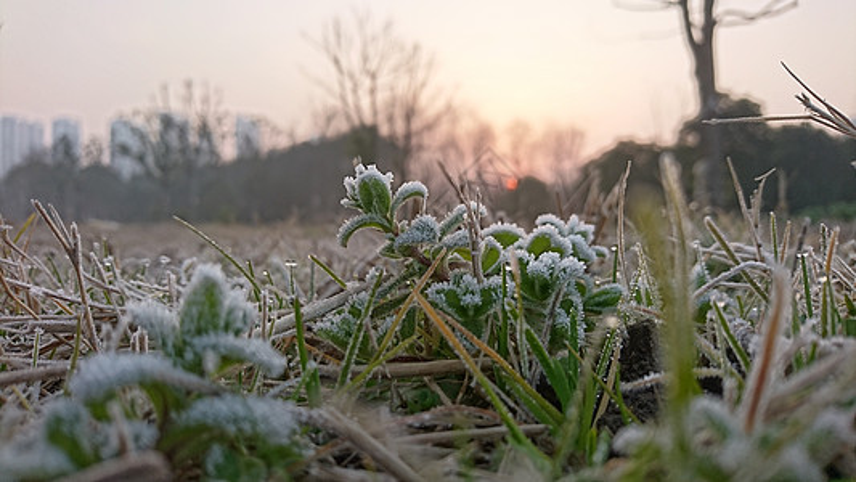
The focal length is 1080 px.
the green leaf at (551, 368) further than 14 centimetres from cam
Answer: Yep.
From this vantage point, how far off is the frosty plant at (480, 291)? Answer in a sentence.
Answer: Along the camera's viewing axis, the frosty plant at (480, 291) is 27.9 centimetres out.
I need to know which is nearer the camera, the spot at (477, 307) or the spot at (113, 371). Answer in a sentence.
Answer: The spot at (477, 307) and the spot at (113, 371) differ in depth, and the closer of them is the spot at (113, 371).
the depth at the spot at (413, 383)? Answer in a sentence.
Answer: The range from the camera to the spot at (413, 383) is 28.1 centimetres.
